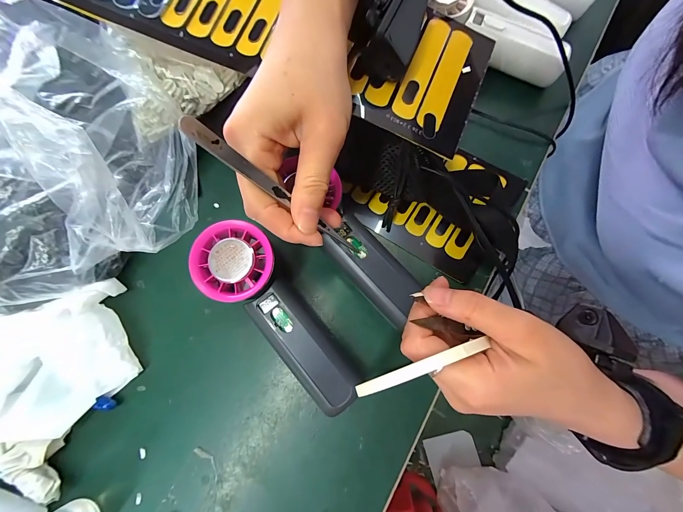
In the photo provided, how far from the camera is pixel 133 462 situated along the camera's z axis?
0.721 ft

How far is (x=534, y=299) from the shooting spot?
35.0cm

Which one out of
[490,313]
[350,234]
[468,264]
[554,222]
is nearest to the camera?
[490,313]

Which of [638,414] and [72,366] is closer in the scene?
[638,414]

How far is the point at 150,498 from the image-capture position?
0.697 ft

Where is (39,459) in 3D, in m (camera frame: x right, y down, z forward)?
(-0.220, 0.148, 0.210)

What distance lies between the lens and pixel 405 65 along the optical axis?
18.0cm

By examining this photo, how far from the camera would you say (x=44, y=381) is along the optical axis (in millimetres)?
219

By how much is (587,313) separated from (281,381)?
229mm

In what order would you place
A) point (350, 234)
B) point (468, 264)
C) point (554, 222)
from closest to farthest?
point (350, 234), point (468, 264), point (554, 222)

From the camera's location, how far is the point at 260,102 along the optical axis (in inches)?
5.54

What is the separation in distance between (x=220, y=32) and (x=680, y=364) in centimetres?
53.4

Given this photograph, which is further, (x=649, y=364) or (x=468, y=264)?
(x=649, y=364)

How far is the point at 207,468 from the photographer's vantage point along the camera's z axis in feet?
0.706

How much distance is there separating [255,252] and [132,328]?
14.2cm

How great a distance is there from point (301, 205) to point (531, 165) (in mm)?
233

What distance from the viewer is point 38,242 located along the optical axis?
20.0 cm

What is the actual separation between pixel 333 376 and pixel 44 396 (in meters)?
0.220

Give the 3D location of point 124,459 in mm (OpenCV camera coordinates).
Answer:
(-166, 156, 221)

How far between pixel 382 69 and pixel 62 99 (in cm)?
25.4

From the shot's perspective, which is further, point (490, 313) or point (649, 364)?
point (649, 364)

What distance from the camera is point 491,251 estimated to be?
0.247 m

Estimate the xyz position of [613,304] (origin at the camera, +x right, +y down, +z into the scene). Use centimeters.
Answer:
(28.3, 5.0, 30.0)
